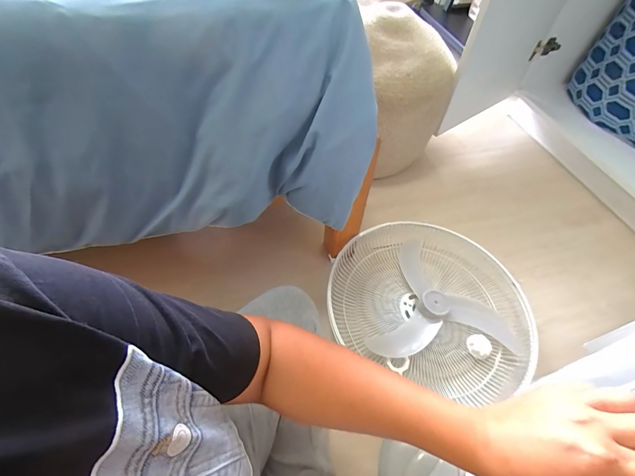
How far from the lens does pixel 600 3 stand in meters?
0.964

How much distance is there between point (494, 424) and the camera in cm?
25.7

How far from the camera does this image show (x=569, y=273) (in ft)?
2.738

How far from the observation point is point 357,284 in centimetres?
74.7

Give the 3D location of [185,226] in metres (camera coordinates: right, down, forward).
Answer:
(-0.216, -0.020, 0.517)

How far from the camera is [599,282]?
32.00 inches

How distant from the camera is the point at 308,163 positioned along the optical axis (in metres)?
0.471

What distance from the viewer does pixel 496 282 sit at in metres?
0.771

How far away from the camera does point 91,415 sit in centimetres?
15.8

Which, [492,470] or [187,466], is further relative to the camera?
[492,470]

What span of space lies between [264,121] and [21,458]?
396 millimetres

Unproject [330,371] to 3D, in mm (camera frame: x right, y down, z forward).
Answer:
(12, 124, 296)

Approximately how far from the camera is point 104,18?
13.69 inches

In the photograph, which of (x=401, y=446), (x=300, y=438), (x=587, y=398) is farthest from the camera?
(x=401, y=446)

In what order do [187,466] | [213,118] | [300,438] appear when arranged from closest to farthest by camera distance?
[187,466]
[213,118]
[300,438]

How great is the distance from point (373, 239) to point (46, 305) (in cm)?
73.1

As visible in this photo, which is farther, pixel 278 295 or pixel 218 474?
pixel 278 295

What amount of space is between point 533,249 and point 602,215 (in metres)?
0.275

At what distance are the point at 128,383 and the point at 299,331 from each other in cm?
16.9

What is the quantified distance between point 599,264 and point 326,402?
3.037 ft

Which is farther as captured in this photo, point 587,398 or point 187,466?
point 587,398

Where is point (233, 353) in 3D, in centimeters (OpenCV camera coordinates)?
(-7.1, 9.8, 26.9)

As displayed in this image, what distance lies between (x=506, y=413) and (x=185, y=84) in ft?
1.581
